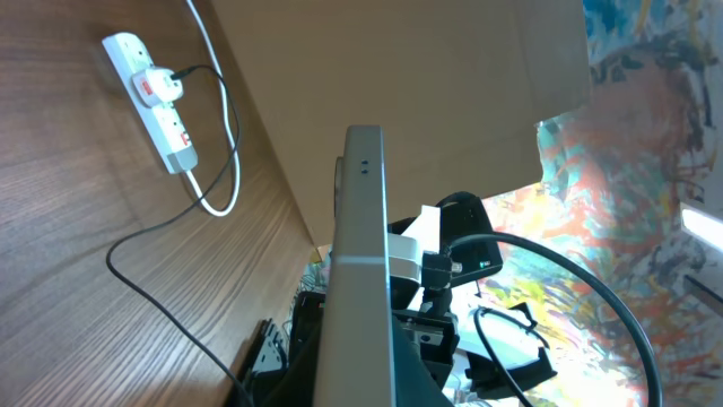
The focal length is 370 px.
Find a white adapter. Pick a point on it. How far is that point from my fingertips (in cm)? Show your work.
Where the fingertips would meet: pixel (358, 334), depth ≈ 9.5 cm
White adapter: pixel (154, 89), depth ≈ 49.5 cm
Ahead = object depth - fingertip depth = 49.5 - 9.5 = 40.0 cm
Right of the fingertips ≈ -28.3 cm
Down from the fingertips ≈ -19.0 cm
Distance = √(ahead² + right² + down²) = √(40.0² + (-28.3)² + (-19.0)²) = 52.6 cm
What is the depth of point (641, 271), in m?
2.632
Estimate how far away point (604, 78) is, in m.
2.244
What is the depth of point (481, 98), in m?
0.896
